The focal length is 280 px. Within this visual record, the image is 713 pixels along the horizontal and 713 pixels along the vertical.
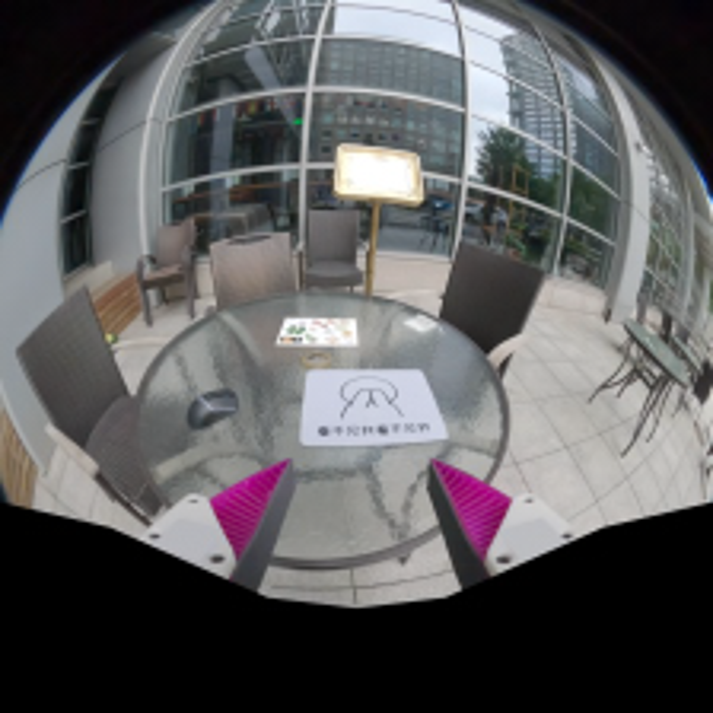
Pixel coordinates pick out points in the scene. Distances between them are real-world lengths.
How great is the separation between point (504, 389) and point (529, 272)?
2.767 ft

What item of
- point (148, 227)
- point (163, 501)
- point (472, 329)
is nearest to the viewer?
point (163, 501)

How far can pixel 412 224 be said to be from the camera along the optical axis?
292.7 centimetres

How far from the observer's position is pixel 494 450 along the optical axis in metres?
0.456

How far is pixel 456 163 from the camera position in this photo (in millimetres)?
2457

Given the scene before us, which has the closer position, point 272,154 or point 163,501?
point 163,501

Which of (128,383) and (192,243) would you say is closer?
(128,383)

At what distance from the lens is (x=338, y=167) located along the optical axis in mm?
1107

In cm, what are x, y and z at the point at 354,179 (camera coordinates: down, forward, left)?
(-82.2, 111.9, 1.0)

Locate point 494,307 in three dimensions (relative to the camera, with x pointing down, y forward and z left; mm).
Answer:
(-243, 1264, -691)

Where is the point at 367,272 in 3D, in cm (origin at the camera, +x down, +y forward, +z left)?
(-44.3, 143.6, -5.6)

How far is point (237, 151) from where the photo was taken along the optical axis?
89.19 inches

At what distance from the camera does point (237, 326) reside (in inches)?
31.01

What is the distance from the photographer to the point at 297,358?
666mm

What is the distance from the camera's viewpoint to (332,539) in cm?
32.1

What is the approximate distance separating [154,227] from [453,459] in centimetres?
352.7

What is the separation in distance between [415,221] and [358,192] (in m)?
2.067

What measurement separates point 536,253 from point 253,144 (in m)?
3.883

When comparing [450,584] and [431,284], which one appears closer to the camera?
[450,584]

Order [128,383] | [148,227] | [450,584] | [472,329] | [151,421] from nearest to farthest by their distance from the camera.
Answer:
[151,421]
[450,584]
[472,329]
[128,383]
[148,227]

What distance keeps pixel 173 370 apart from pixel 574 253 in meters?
4.860

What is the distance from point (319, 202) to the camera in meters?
2.673

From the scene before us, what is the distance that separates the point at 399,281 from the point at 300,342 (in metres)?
2.616
